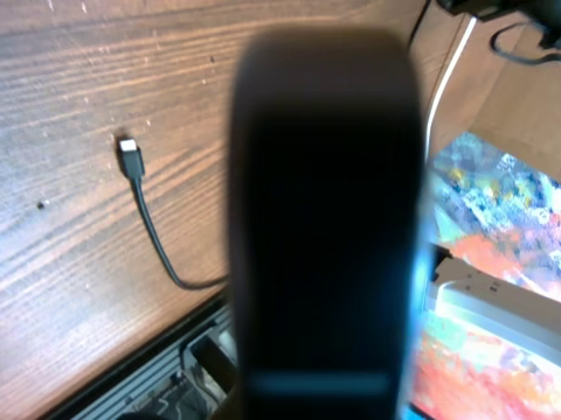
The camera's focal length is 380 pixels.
What's the camera depth reading for the point at 541,203?
[A] 1.823 m [B] 0.869 m [C] 8.023 m [D] 3.824 m
B

Guess how far the point at 505,382 is from the lens.
[A] 1.202 m [B] 3.316 m [C] 5.507 m [D] 1.996 m
A

How do the point at 94,202 and the point at 81,336 compare, which is closer to the camera?
[A] the point at 81,336 [B] the point at 94,202
B

I need to know if the point at 478,214 is closer than 0.7 m to the camera.
[A] Yes [B] No
B

From the camera's point of view, is the point at 490,43 or the point at 513,47 farther away?
[A] the point at 513,47 [B] the point at 490,43
A

